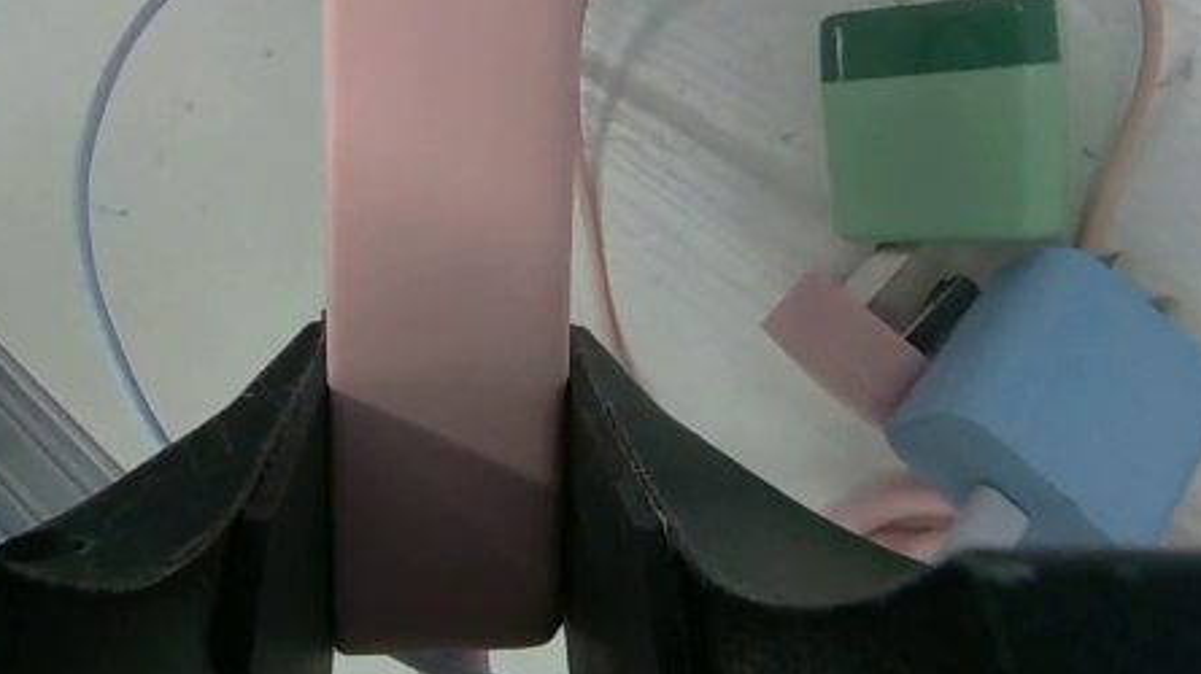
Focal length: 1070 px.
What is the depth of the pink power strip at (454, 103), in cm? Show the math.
True size ≈ 2.6 cm
Edge pixels: (328, 101), (576, 105)
Size in the image = √((576 - 328)² + (105 - 101)²) = 248 px
Depth = focal length · true size / size in the image = 1070 · 2.6 / 248 = 11.2 cm
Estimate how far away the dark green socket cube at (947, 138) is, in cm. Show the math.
True size ≈ 4.3 cm
Edge pixels: (938, 3), (954, 237)
Size in the image = √((954 - 938)² + (237 - 3)²) = 235 px
Depth = focal length · true size / size in the image = 1070 · 4.3 / 235 = 19.6 cm
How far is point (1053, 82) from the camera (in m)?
0.185
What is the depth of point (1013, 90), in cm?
18.6
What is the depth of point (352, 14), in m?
0.109
